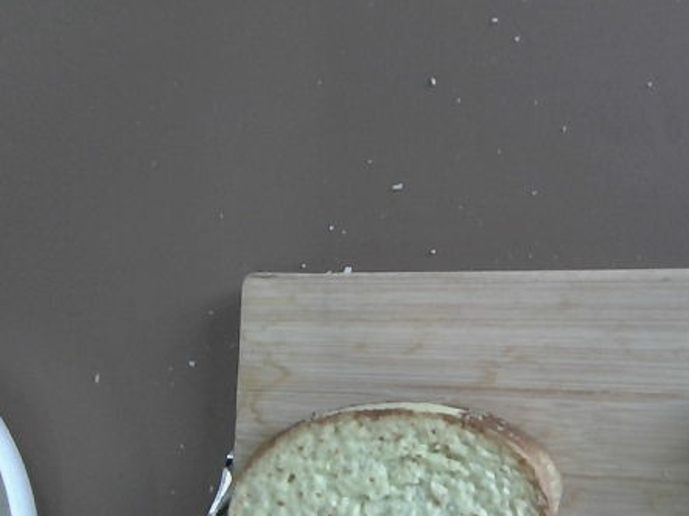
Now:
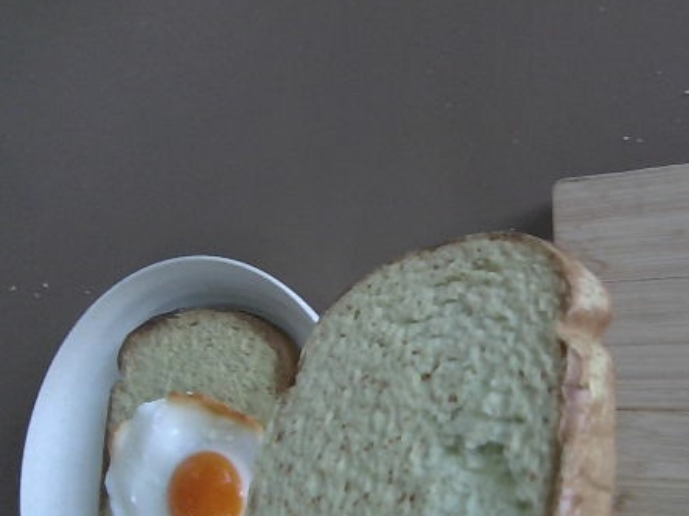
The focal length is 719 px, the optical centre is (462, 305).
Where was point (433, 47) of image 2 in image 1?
[145, 94]
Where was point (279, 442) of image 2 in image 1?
moved
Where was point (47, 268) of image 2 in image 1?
out of view
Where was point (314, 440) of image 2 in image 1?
moved
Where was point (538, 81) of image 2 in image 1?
[249, 152]
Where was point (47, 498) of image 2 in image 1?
out of view
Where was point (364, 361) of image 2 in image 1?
moved
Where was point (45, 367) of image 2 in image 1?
out of view
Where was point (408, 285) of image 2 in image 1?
moved
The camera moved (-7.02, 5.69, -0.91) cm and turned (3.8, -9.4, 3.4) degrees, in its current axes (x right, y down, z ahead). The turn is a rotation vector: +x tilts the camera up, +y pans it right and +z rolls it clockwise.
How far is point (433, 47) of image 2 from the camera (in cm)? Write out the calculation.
Same point in image 1: (145, 94)
Lens distortion: small
Without the rotation = (145, 94) rotated by (-3.8, 9.4, -3.4) degrees = (272, 170)
Parallax in x = 272 - 433 = -161 px
Pixels from centre = 272 - 462 = -190 px
Depth = (focal length × move right - pixels from centre × move ahead) / parallax = (719 × (-7.02) - (-190) × (-0.91)) / (-161) = (-5047.38 - 172.9) / (-161) = -5220.28 / (-161) = 32.4 cm
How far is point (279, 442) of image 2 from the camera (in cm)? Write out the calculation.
Same point in image 1: it moved, so can't triangulate
Depth by eye ≈ 18.2 cm
